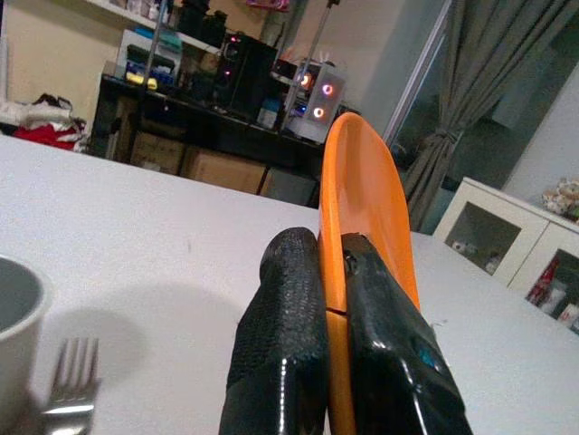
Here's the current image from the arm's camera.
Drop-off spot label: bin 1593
**Camera-to-surface at (141, 331) range in inches? Format: JSON**
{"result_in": 12.3}

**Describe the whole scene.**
A gripper with black fingers holds an orange object over a white table, where a metal fork lies beside a light-coloured cup. Behind it is a dark desk with computer equipment, including a case with glowing lights, and cardboard boxes underneath. On the right are a grey curtain by a window and a white cabinet with glass doors.

**How far is the surface at (162, 325) from me, looking through this camera in inches? Format: JSON**
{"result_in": 12.9}

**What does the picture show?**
A black gripper holds an orange object above a white table, with a fork and a pale cup at the left.

**Say whether the grey cup at (16, 340) sits closer to the lens than the surface at (513, 211) does. Format: JSON**
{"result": true}

**How far away does the surface at (495, 263) sit from the point where this was shot in inches? Format: JSON**
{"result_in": 46.4}

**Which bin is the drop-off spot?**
The drop-off spot is bin 1593.

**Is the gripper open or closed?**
Closed on an orange object.

